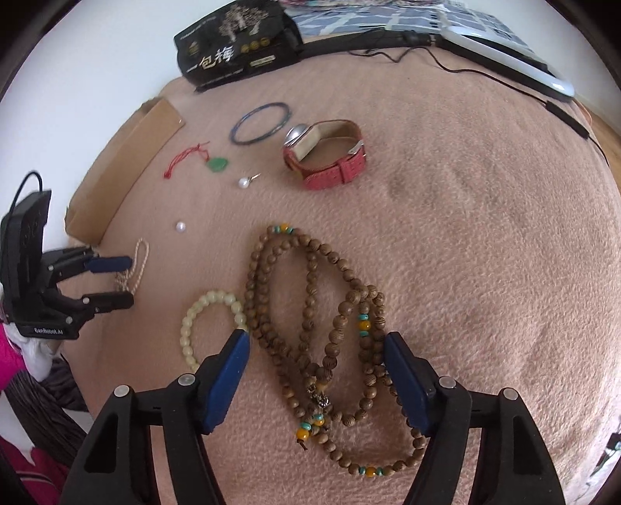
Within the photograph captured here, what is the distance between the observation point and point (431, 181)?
13.5cm

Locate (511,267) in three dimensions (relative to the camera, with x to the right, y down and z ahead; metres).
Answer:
(0.115, -0.001, 0.103)

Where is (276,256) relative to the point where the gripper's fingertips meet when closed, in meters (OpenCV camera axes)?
(-0.024, -0.044, 0.018)

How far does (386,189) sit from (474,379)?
0.125 m

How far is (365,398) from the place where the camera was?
4.18 inches

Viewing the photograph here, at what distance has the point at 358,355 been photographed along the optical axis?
114 millimetres

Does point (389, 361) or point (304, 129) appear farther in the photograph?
point (304, 129)

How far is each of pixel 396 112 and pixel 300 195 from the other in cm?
11.9

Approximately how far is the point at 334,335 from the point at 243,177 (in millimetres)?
150

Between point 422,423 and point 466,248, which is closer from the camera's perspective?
point 422,423

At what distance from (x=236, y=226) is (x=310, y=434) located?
147mm

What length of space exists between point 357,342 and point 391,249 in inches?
2.16

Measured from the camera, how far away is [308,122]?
0.191m

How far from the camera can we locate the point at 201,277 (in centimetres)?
16.4

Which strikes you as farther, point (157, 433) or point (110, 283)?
point (110, 283)

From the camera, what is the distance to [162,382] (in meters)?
0.145

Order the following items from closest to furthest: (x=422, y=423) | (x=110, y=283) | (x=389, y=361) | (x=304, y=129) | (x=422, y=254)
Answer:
(x=422, y=423) < (x=389, y=361) < (x=422, y=254) < (x=304, y=129) < (x=110, y=283)

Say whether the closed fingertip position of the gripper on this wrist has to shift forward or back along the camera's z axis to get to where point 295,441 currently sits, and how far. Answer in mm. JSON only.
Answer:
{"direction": "back", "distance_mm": 20}

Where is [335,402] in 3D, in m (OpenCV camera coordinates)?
(0.012, 0.069, 0.110)

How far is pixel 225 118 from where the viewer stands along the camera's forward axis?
24.8 centimetres

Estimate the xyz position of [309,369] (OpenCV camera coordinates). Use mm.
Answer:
(-1, 52, 118)

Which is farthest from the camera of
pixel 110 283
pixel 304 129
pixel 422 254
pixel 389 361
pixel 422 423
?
pixel 110 283

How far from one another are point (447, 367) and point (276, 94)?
31.7 centimetres

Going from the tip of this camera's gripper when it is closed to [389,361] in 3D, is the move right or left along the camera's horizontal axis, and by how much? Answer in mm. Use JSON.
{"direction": "right", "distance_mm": 34}

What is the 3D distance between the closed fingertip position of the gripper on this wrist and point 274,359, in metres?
0.026

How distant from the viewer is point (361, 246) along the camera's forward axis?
13.5cm

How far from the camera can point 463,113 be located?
14.8 centimetres
